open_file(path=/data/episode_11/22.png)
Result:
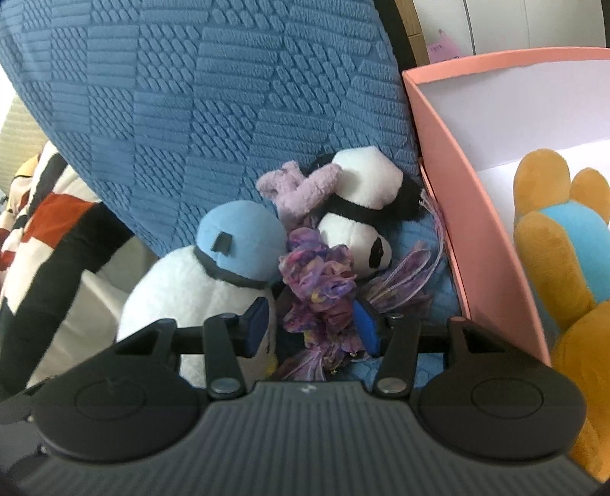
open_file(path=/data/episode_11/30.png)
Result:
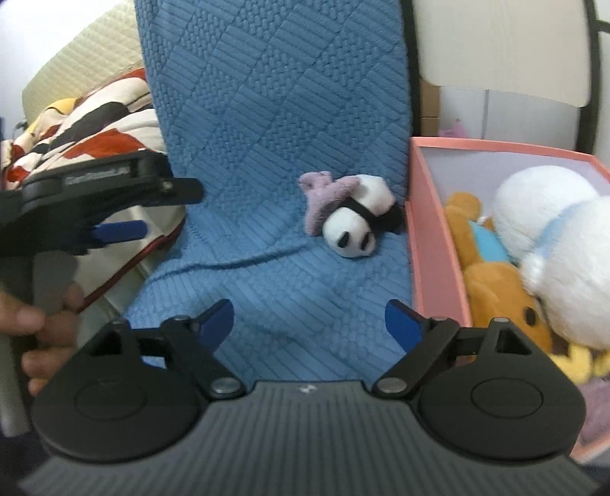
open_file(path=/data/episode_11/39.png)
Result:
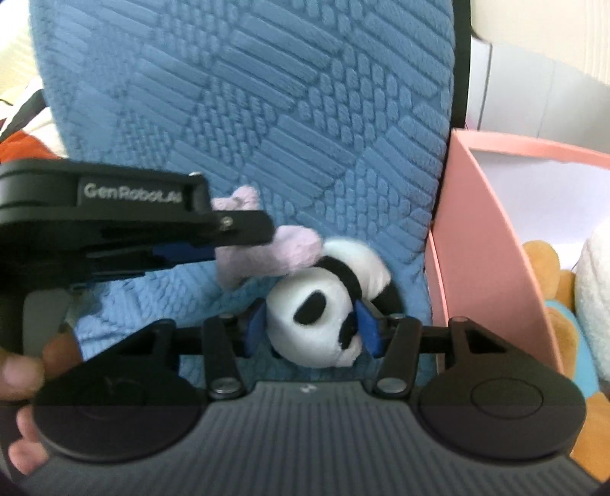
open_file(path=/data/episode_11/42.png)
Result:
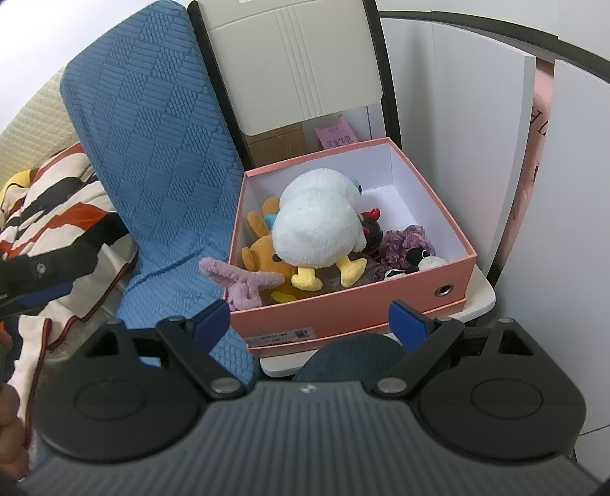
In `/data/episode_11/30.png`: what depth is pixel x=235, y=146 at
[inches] 13.7 inches
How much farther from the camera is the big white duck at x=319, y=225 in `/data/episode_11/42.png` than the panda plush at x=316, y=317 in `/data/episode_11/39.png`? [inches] 8.0 inches
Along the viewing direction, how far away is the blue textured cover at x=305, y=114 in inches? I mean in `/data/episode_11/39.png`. 6.3 inches
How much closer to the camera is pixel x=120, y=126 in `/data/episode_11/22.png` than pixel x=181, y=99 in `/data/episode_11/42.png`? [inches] 8.2 inches
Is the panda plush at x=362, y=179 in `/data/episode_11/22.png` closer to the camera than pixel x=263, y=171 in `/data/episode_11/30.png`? yes
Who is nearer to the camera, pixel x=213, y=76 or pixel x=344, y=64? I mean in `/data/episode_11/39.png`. pixel x=344, y=64
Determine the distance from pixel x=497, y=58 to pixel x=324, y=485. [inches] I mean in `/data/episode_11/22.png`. 9.7 inches
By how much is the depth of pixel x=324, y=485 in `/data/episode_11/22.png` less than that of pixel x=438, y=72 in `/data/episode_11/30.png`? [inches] 8.9 inches
